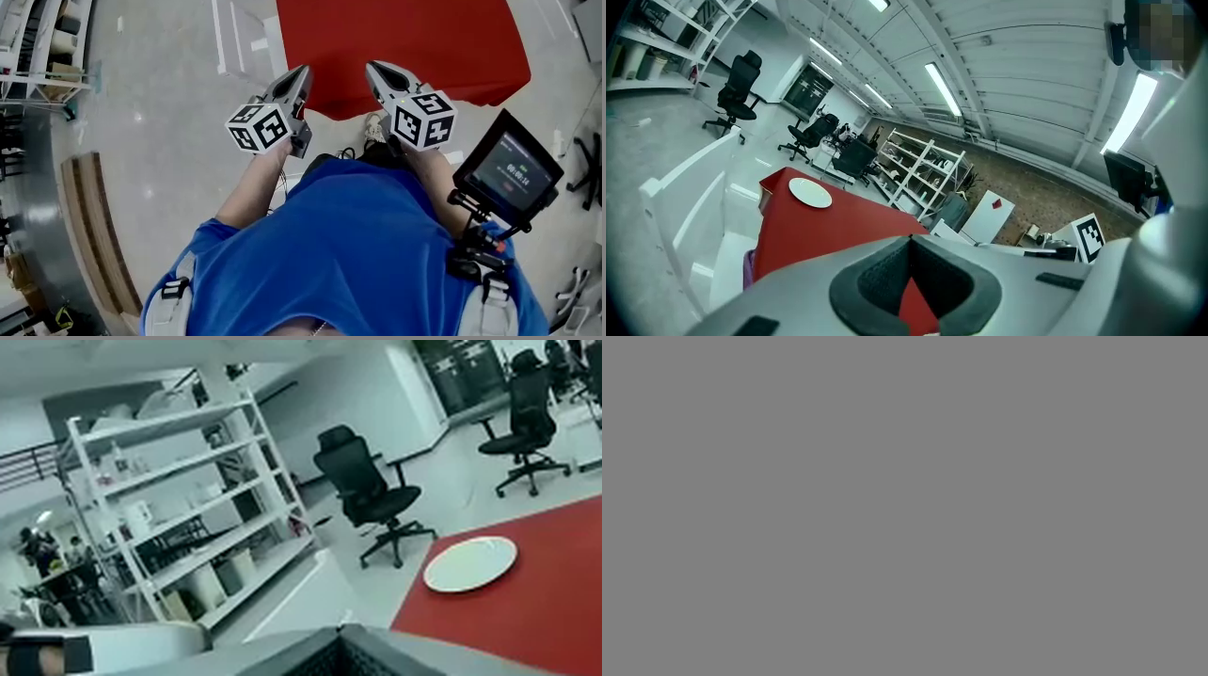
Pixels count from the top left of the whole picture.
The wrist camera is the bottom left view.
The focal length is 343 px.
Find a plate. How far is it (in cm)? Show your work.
Location: (472, 562)
Endpoints: (423, 581), (516, 549)
Size in the image = sqrt((516 - 423)^2 + (581 - 549)^2) = 98 px
True size: about 15.2 cm
Depth = focal length * true size / size in the image = 343 * 15.2 / 98 = 53.2 cm
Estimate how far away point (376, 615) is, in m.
1.944
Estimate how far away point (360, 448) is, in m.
2.816
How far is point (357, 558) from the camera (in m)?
2.906
